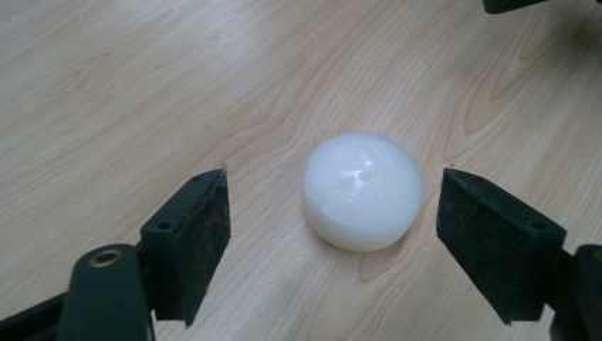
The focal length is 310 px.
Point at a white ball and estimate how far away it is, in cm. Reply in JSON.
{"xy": [362, 186], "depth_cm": 15.9}
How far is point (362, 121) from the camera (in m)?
0.221
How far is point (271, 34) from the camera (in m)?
0.266
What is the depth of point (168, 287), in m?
0.069
